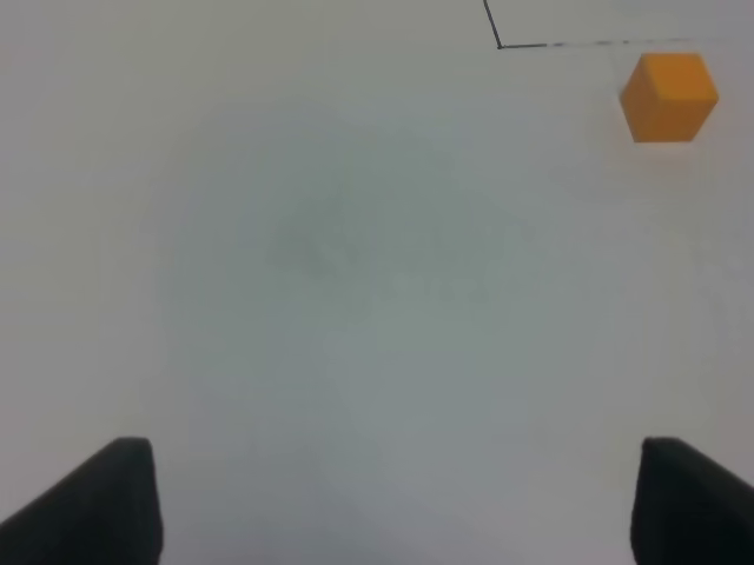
left or right for the orange cube -> right
in gripper-cam coordinates, is the orange cube an up move or a down move? -> up
The orange cube: still ahead of the fingertips after they advance 66 cm in the direction they face? Reply YES or NO. -> NO
